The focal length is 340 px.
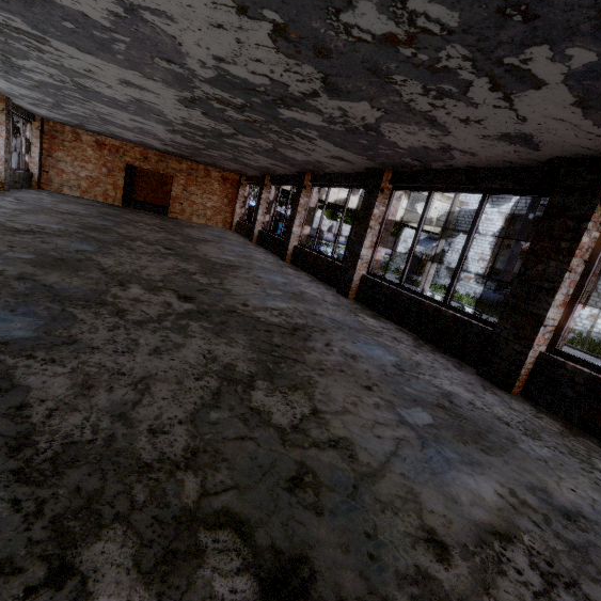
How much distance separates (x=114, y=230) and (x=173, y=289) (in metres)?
5.94

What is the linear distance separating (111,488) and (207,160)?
55.5ft

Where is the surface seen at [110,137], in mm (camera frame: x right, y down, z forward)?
(-9414, -8049, 16866)

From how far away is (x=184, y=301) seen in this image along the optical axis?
5.27 metres

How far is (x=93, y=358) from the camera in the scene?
3040 mm

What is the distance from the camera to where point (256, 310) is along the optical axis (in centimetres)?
581

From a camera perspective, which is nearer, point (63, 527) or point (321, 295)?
point (63, 527)

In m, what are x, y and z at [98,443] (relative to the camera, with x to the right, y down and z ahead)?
(-1.28, 0.91, 2.10)

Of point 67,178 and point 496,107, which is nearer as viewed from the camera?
point 496,107

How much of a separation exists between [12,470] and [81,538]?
61 cm

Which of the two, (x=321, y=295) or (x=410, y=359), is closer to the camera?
(x=410, y=359)

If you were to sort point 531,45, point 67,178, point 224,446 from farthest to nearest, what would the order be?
point 67,178 → point 531,45 → point 224,446

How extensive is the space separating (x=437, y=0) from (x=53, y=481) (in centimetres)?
374

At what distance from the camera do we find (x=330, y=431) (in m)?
2.88

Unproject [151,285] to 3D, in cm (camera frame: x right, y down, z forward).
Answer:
(-250, -24, 564)

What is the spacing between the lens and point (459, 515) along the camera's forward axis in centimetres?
232

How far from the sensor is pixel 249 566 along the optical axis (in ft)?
5.28

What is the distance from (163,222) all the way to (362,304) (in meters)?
11.1

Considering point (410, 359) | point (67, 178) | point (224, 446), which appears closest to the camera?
point (224, 446)

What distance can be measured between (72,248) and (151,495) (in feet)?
21.4

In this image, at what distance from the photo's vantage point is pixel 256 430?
263cm

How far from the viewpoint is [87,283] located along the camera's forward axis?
4.95 m

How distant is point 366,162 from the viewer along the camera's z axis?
799 centimetres
